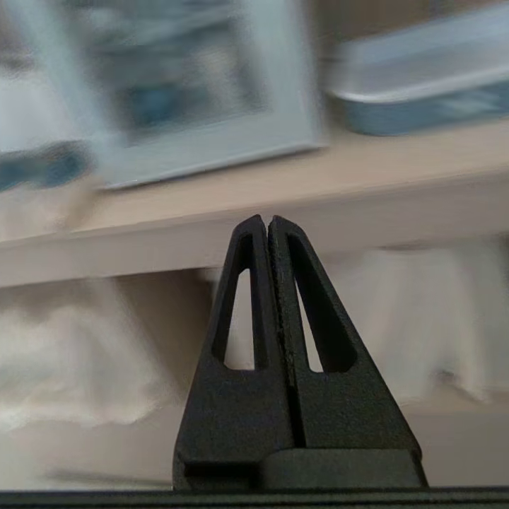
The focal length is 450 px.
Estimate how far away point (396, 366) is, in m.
0.836
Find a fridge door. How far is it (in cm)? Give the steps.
Location: (200, 149)
Edges: (62, 94), (318, 94)
Size in pixels = 318 − 62 = 256 px
Physical size ≈ 38.9 cm
Depth = focal length × physical size / size in pixels = 450 × 38.9 / 256 = 68.4 cm
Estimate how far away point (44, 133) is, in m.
1.002
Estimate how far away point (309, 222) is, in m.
0.616
